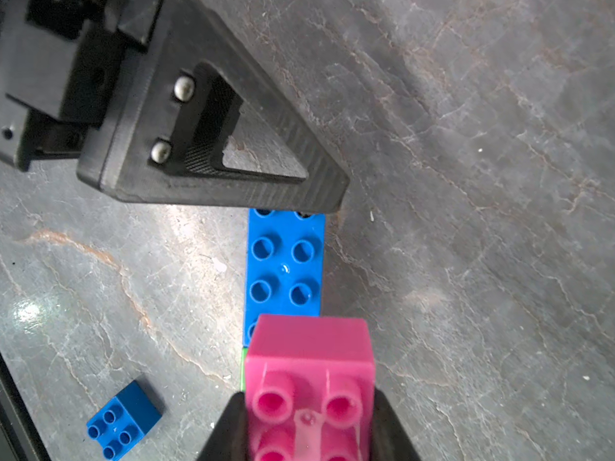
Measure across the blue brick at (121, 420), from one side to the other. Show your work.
Real size ≈ 3.1 cm
Edge pixels: (106, 404), (139, 440)
Size in the image = √((139 − 106)² + (440 − 404)²) = 49 px
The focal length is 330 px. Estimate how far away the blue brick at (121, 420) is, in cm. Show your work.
Depth = focal length × real size / size in the image = 330 × 3.1 / 49 = 20.9 cm
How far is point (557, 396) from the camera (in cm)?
19.4
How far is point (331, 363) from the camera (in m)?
0.079
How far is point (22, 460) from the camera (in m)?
0.254
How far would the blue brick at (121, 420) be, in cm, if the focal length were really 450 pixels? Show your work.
Depth = focal length × real size / size in the image = 450 × 3.1 / 49 = 28.5 cm
